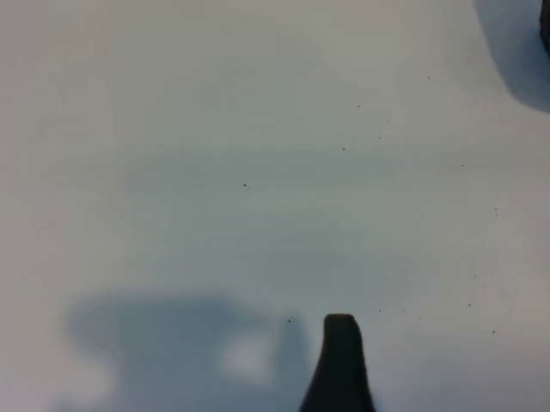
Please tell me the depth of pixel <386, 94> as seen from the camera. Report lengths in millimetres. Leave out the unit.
368
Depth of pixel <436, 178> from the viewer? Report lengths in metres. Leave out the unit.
0.339
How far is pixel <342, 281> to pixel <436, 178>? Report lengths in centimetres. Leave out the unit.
10.8
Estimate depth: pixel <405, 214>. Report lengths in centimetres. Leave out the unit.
32.8
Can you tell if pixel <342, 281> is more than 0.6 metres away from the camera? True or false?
False.
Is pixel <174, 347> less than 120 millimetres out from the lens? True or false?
False.
